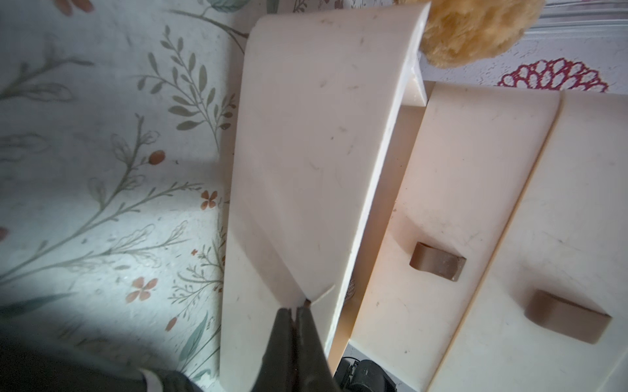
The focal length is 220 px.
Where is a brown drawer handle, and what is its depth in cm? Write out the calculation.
Location: (432, 260)
Edge pixels: (433, 273), (441, 250)
Span in the image = √((441 − 433)² + (273 − 250)²) = 24 px
Actual span ≈ 2.0 cm
Depth = focal length × actual span / span in the image = 220 × 2.0 / 24 = 18.3 cm
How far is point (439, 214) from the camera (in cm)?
18.8
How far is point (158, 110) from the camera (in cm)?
9.6
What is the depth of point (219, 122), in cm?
12.3
